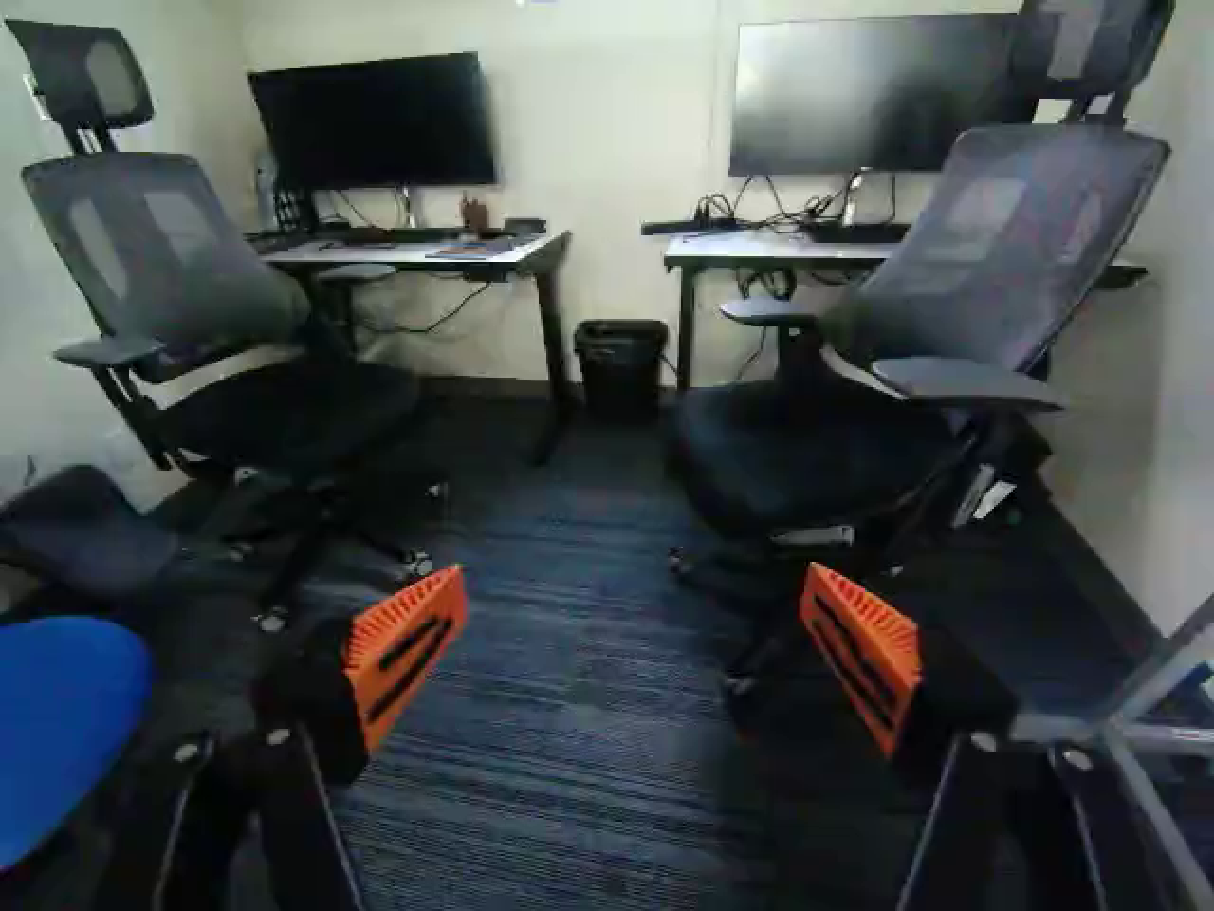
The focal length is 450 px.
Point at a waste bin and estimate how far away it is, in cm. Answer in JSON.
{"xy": [625, 371], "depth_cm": 182.9}
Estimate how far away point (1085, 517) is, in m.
1.254
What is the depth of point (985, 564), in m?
1.300
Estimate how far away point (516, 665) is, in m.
1.081
